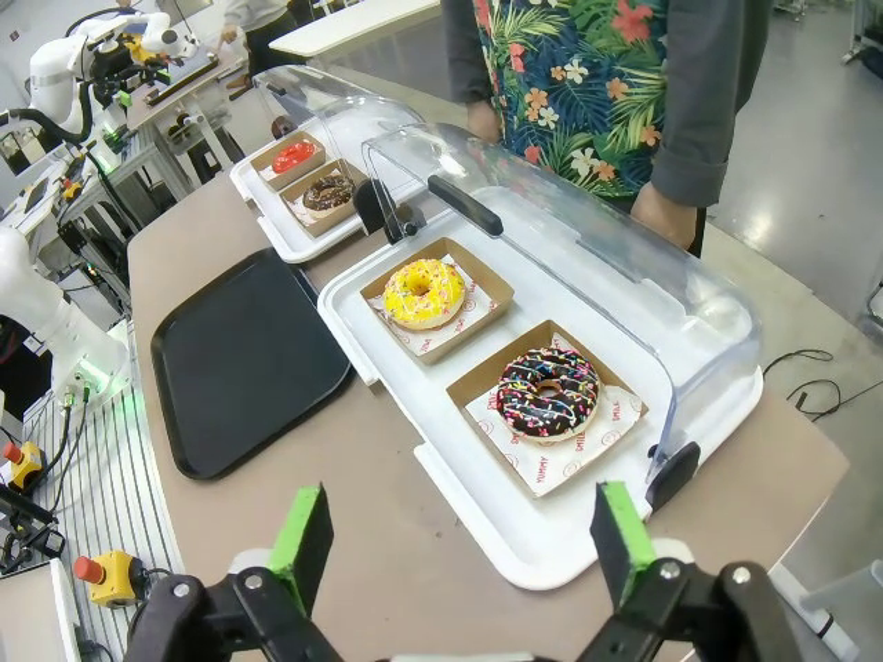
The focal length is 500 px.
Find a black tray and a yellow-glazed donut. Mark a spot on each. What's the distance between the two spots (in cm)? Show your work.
Black tray: pixel (250, 359), depth ≈ 62.1 cm
Yellow-glazed donut: pixel (424, 293), depth ≈ 57.4 cm
Offset in the image plane ≈ 24.4 cm
Depth offset = 62.1 − 57.4 = 4.7 cm
Total distance = √(offset in the image plane² + depth offset²) = √(24.4² + 4.7²) = 24.8 cm
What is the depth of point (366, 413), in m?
0.519
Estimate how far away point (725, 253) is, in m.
1.539
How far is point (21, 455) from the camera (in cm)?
76.8
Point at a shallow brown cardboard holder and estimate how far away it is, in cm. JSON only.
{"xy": [501, 293], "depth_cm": 53.7}
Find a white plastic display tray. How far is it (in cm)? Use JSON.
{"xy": [534, 541], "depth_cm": 38.6}
